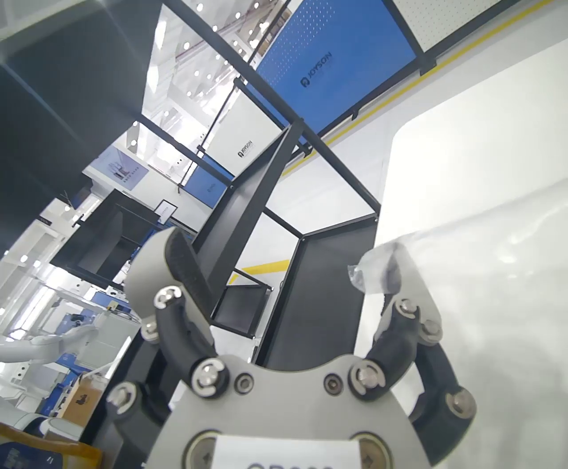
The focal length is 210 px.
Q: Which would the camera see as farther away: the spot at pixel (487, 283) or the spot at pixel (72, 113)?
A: the spot at pixel (72, 113)
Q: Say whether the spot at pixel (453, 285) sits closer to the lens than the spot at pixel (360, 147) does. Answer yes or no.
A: yes
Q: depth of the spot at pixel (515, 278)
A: 13.3cm
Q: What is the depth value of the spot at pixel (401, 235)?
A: 22.4cm
